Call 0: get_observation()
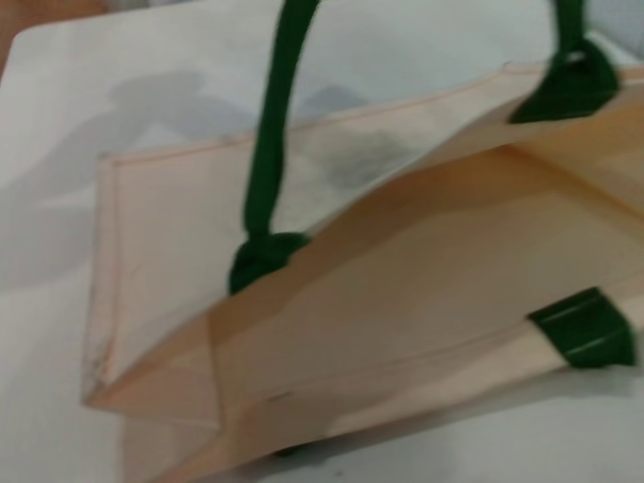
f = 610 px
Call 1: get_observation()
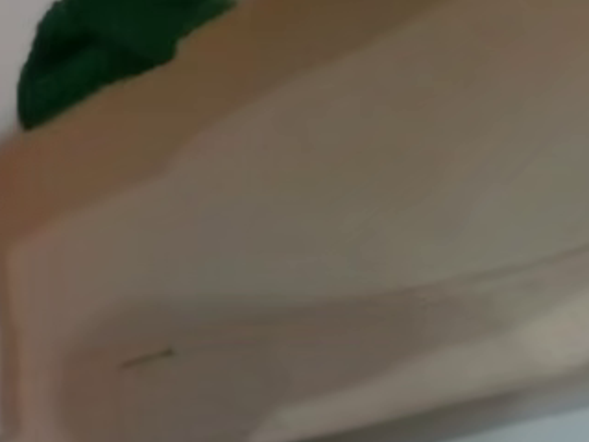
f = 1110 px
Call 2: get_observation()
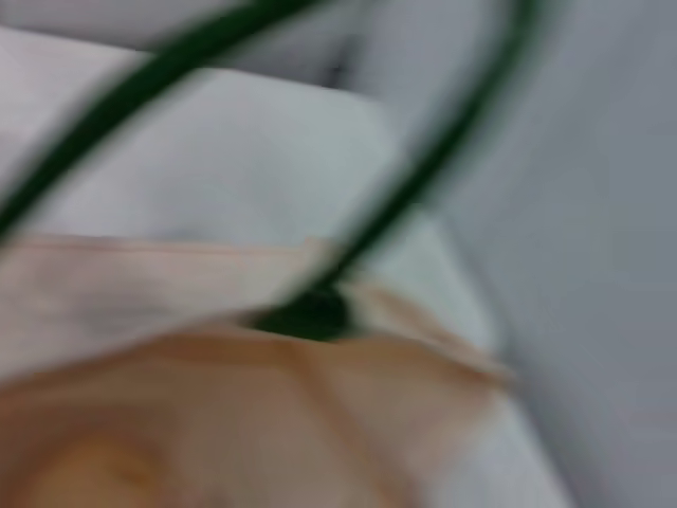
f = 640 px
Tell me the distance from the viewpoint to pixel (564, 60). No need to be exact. 486 millimetres
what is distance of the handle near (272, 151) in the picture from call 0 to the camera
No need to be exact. 271 millimetres
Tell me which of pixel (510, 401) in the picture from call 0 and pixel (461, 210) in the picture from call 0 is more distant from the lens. Pixel (461, 210) in the picture from call 0
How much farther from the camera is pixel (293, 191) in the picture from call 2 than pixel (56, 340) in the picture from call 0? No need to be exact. 237 millimetres
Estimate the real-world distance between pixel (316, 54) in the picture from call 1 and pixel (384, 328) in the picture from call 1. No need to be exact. 92 millimetres
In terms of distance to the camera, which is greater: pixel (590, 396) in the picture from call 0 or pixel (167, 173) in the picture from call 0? Pixel (167, 173) in the picture from call 0
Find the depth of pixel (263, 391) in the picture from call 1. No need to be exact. 246 millimetres
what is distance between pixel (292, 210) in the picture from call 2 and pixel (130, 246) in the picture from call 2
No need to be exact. 149 millimetres
